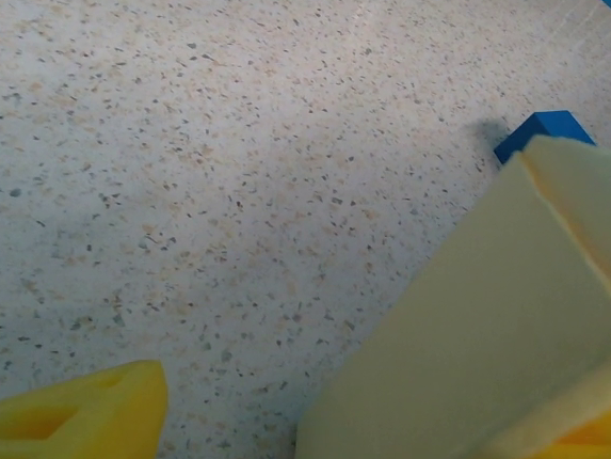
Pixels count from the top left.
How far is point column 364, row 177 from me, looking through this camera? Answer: Looks like 7.8in.
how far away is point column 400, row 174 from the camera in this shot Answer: It's roughly 8.2in from the lens.
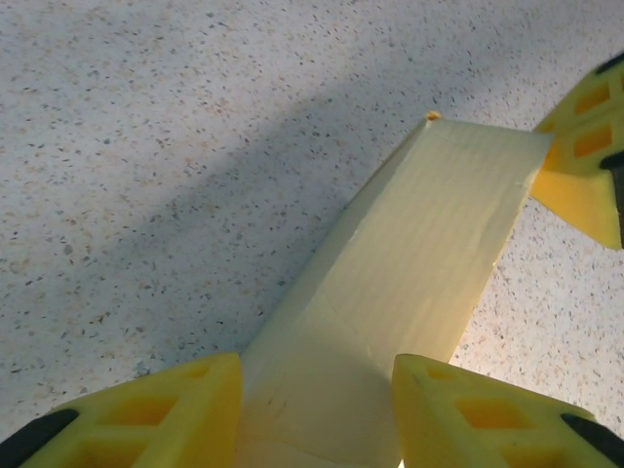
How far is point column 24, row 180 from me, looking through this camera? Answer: Looks like 7.6in.
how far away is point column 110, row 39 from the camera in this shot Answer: It's roughly 8.9in from the lens.
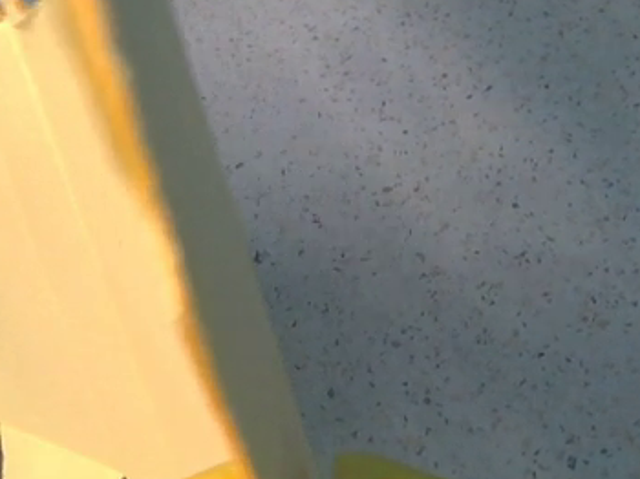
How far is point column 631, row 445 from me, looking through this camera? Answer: Looks like 10.6in.
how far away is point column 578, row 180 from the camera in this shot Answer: It's roughly 13.5in from the lens.
